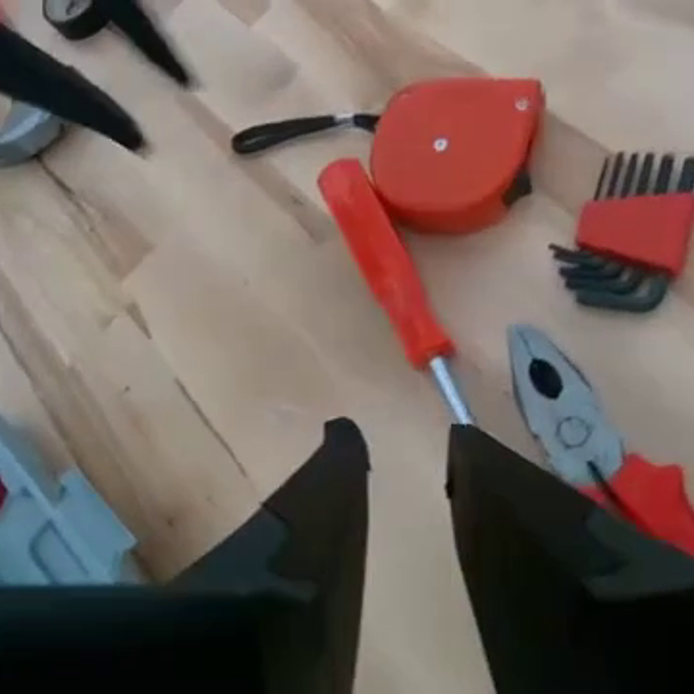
> Suppose I rotate this shot 90° clockwise to make it portrait. Will the pliers at pixel column 631, row 484 sit lower or higher in the frame than the screwdriver at pixel column 378, row 249?
[A] lower [B] higher
A
> Which of the pliers at pixel column 631, row 484 or the screwdriver at pixel column 378, row 249 could be slid left, as the camera sees it, without getting any closer to the other?
[A] the pliers [B] the screwdriver
B
